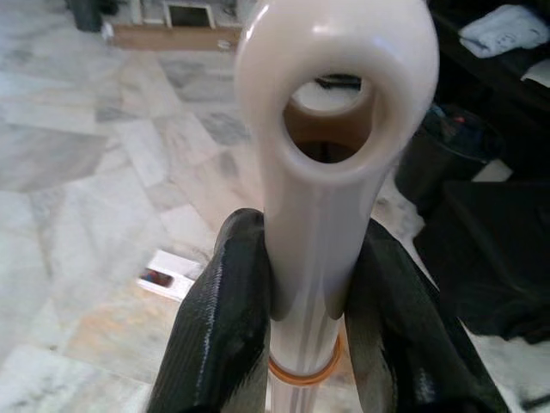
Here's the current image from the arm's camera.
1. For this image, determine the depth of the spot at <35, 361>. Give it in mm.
749 mm.
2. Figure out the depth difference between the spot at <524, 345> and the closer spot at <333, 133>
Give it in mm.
887 mm.
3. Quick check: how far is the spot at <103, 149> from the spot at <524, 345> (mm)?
1388 mm.
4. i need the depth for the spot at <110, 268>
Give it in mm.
896 mm.
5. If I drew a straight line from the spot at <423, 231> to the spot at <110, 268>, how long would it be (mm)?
906 mm.
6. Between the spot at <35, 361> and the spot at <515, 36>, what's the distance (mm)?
1554 mm.
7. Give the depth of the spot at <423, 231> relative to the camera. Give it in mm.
1090 mm.
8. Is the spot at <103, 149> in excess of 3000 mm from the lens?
No.
